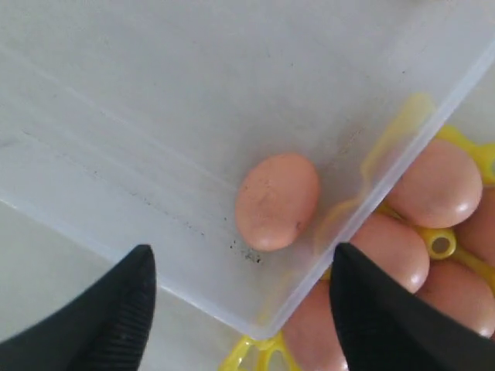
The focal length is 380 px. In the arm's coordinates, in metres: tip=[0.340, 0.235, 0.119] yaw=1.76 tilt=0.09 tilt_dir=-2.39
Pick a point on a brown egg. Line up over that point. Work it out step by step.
Brown egg: at (279, 192)
Spot straight below the gripper: (250, 192)
Offset right in the image ≈ 0.015 m
Offset up in the image ≈ 0.001 m
Image right, in the arm's axes = (cos(yaw), sin(yaw)) = (cos(1.76), sin(1.76)) = (-0.188, 0.982)
Image up, in the arm's axes = (-sin(yaw), cos(yaw)) = (-0.982, -0.188)
Move = offset right * image right + offset up * image up = 0.015 * (-0.188, 0.982) + 0.001 * (-0.982, -0.188) = (-0.004, 0.015) m
New position = tip + move = (0.340, 0.235) + (-0.004, 0.015) = (0.336, 0.250) m
Length of the move = sqrt((-0.004)^2 + 0.015^2) = 0.016 m
Lined up already (within 0.02 m)? 0.016 < 0.02, so yes
